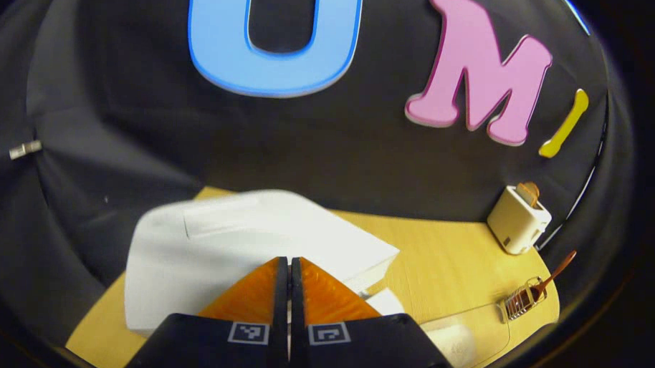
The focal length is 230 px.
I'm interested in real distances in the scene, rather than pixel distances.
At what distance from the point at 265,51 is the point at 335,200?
40.7 centimetres

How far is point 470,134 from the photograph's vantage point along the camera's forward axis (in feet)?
1.362

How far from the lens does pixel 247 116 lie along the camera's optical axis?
38.8cm

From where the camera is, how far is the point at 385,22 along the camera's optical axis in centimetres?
27.0

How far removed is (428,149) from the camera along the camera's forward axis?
17.56 inches

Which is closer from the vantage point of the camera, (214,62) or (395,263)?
(214,62)

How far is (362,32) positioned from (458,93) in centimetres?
21.6

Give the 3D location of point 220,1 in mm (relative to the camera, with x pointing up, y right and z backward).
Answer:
(333, -157, -224)

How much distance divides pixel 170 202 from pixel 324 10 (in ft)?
2.185

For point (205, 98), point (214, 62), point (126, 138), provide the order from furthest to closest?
point (126, 138), point (205, 98), point (214, 62)

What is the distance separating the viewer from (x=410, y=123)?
0.402 metres

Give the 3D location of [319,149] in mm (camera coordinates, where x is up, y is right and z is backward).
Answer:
(76, -16, -450)

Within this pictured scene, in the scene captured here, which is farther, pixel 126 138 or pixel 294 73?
pixel 126 138

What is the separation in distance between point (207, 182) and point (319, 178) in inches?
11.61

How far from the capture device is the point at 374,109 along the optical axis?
0.383m

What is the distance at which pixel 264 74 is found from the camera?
1.073 feet

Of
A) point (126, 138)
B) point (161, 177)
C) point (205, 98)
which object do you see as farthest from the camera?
point (161, 177)

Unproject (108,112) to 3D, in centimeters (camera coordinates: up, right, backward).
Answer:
(18.7, -52.4, -33.9)

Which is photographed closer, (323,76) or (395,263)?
(323,76)

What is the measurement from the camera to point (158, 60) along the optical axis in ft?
0.924

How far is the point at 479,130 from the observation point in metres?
0.407

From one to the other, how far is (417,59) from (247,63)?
0.943 ft

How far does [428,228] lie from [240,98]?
24.82 inches
